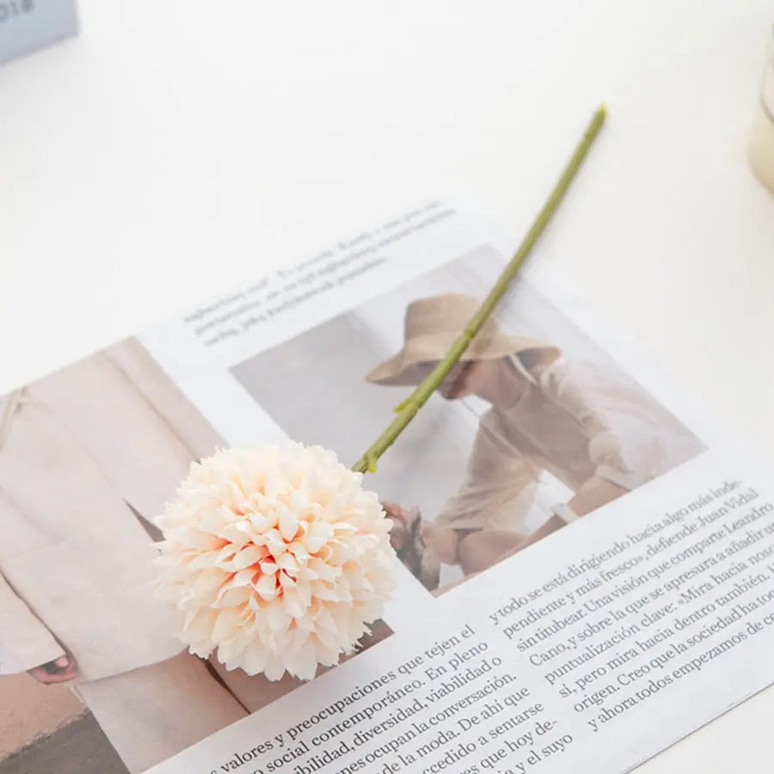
Has the green flower stem at [486, 307] got more than 300 mm of space between it and the camera?
A. No B. Yes
Answer: B. Yes
closer one? the spot at pixel [529, 315] / the cream pompom flower at [274, 559]
A. the spot at pixel [529, 315] B. the cream pompom flower at [274, 559]
Answer: B. the cream pompom flower at [274, 559]
Depth check: is the spot at pixel [36, 663] in front of the spot at pixel [76, 46] from the camera's point of view?
A. Yes B. No
Answer: A. Yes
How far is the spot at pixel [371, 181] from me, looking through this camera?
A. 573 mm B. 311 mm
Answer: A. 573 mm
